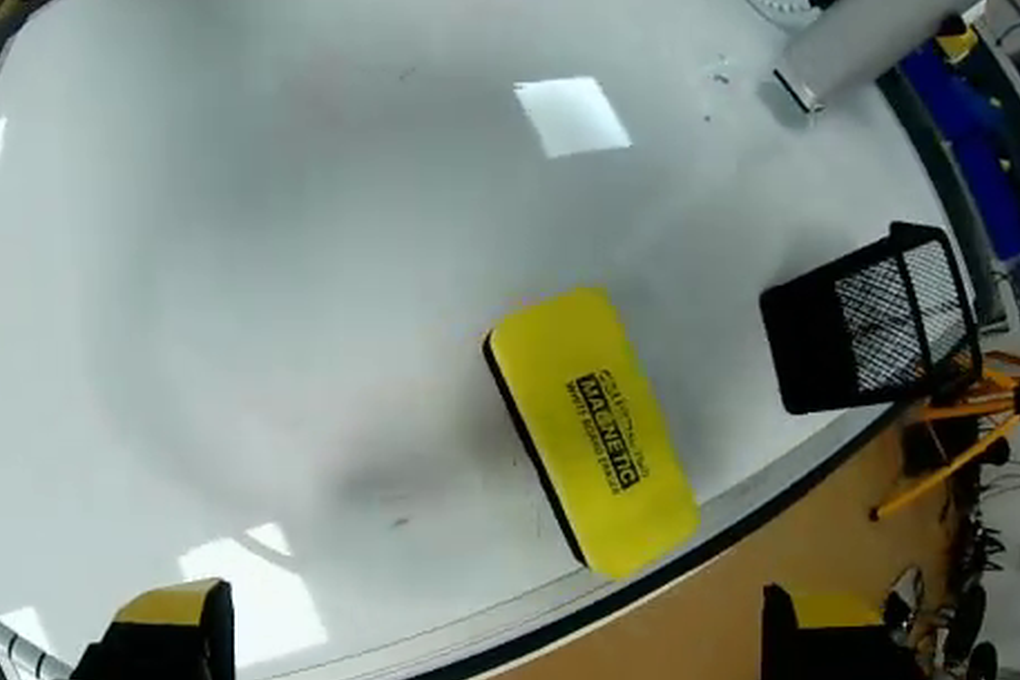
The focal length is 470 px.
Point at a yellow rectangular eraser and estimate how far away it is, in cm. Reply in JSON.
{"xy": [563, 364], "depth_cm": 17.3}
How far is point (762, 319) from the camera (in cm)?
22.7
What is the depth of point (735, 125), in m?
0.248
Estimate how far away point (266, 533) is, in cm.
16.7
